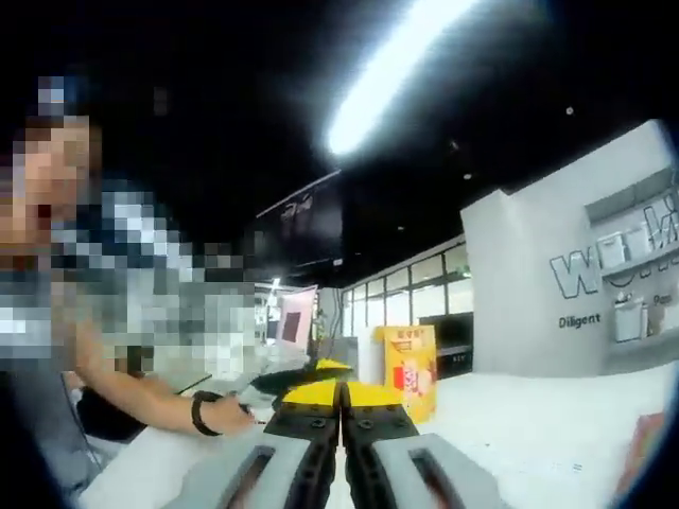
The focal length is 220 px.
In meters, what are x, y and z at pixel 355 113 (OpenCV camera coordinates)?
(0.112, -1.184, 1.389)

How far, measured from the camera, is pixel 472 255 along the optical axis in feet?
8.539

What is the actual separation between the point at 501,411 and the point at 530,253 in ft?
7.786

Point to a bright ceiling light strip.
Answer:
(393, 69)

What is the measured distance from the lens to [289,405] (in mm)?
82

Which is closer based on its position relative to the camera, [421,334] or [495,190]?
[421,334]

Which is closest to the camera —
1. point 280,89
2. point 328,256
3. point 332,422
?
point 332,422

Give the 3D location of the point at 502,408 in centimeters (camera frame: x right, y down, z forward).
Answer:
(42.4, 36.2, 39.3)

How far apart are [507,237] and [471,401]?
2.449 meters

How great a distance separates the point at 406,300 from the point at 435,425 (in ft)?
13.588

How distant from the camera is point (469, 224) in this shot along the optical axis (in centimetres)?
265.3

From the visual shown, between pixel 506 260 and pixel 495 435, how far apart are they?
255.6 centimetres

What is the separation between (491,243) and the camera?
92.62 inches

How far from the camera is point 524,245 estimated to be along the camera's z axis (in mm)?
1955

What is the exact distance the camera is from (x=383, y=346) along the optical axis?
0.440 m

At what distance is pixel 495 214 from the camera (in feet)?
7.547

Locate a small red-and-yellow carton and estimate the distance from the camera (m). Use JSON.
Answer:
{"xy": [411, 371], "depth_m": 0.440}

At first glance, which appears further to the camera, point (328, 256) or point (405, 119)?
point (405, 119)

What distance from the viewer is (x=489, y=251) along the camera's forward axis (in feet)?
7.787
